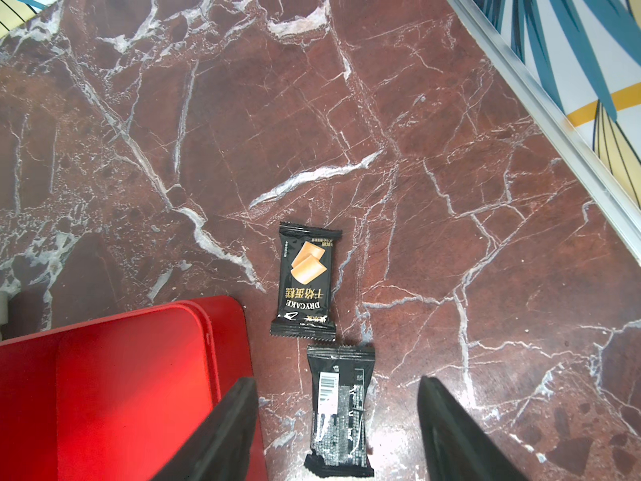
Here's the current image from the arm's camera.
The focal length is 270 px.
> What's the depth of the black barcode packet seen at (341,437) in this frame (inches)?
roughly 8.0 in
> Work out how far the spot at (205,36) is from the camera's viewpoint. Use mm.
roughly 288 mm
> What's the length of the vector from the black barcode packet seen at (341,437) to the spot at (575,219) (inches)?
roughly 9.7 in
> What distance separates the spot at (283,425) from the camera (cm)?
roughly 23.0 cm
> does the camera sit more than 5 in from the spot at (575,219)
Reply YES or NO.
YES
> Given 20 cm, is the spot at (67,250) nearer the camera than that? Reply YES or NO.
NO
